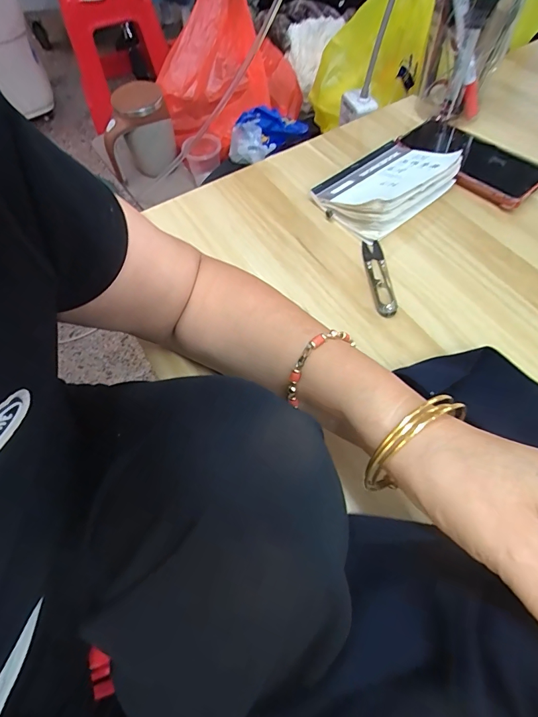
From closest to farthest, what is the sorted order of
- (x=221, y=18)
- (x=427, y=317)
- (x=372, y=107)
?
(x=427, y=317), (x=372, y=107), (x=221, y=18)

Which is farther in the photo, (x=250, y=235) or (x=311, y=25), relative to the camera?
(x=311, y=25)

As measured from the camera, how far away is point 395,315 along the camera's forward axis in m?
0.365

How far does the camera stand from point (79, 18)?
52.26 inches

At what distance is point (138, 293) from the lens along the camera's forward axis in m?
0.254

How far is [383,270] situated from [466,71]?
26.8 centimetres

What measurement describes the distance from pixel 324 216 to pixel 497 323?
0.206 m

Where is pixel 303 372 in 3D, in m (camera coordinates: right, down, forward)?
(0.020, 0.009, 0.236)

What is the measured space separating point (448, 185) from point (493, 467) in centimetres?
37.4

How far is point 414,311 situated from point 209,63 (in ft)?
2.106

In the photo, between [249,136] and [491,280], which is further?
[249,136]

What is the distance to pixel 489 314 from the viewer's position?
1.195 feet

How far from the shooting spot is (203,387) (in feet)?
0.700

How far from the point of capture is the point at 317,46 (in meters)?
0.691

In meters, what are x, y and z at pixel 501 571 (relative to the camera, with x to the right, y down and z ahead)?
(0.092, 0.084, 0.156)

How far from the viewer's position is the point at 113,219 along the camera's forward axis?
229 mm

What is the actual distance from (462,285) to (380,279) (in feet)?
0.259

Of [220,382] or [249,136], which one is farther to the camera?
[249,136]

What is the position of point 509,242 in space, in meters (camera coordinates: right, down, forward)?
(0.250, -0.120, 0.408)

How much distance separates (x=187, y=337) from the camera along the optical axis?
300 mm

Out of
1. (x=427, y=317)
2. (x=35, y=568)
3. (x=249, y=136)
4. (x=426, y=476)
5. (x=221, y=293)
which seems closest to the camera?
(x=426, y=476)

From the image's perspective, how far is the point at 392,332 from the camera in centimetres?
35.7

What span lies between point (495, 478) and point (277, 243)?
1.059 feet
